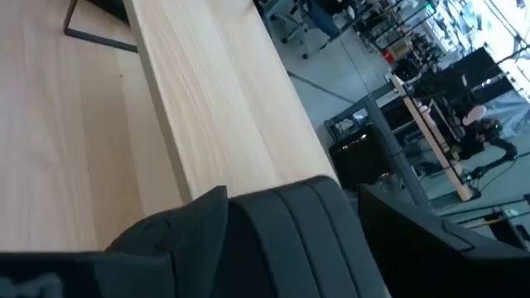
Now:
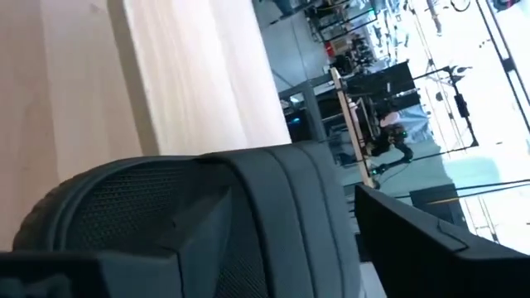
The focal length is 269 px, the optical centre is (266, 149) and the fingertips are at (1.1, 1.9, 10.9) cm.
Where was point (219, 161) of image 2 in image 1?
[233, 205]
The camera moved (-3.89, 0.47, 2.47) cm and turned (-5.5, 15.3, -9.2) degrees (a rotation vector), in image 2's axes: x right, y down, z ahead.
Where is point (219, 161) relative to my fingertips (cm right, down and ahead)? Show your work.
In image 1: (233, 205)
Lens distortion: small
Without the rotation = (233, 205) rotated by (5.5, -15.3, 9.2) degrees = (150, 169)
Disparity in x = 150 - 219 = -69 px
Pixels from centre = 150 - 266 = -116 px
Depth = (focal length * move right - pixels from centre * move ahead) / disparity = (269 * (-3.89) - (-116) * 2.47) / (-69) = (-1046.41 - (-286.52)) / (-69) = -759.89 / (-69) = 11.0 cm
Right of the camera = (x - centre x) * depth / focal length = (219 - 266) * 11.0 / 269 = -1.9 cm
Down from the camera = (y - centre y) * depth / focal length = (161 - 149) * 11.0 / 269 = 0.5 cm
Offset = (right, down, depth) - fingertips = (-1.9, 0.5, 11.0) - (1.1, 1.9, 10.9) = (-3.0, -1.4, 0.1) cm
Between the fingers? maybe
